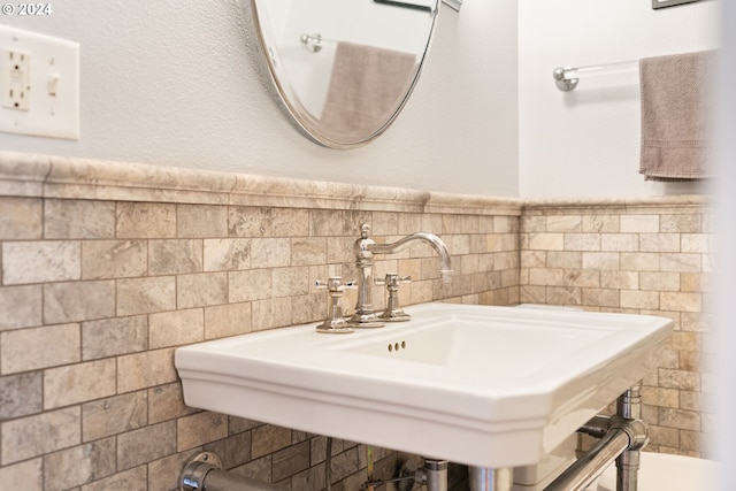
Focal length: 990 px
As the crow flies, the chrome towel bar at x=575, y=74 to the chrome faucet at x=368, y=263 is 0.90 m.
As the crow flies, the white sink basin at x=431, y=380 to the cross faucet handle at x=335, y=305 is 0.39 m.
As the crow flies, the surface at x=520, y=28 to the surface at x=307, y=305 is 1.09 m.
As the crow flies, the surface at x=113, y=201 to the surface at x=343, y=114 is 0.52 m.
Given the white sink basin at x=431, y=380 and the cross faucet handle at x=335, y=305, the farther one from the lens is the cross faucet handle.
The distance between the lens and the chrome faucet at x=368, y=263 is 1.72 m.
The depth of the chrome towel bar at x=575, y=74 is 2.34 m.
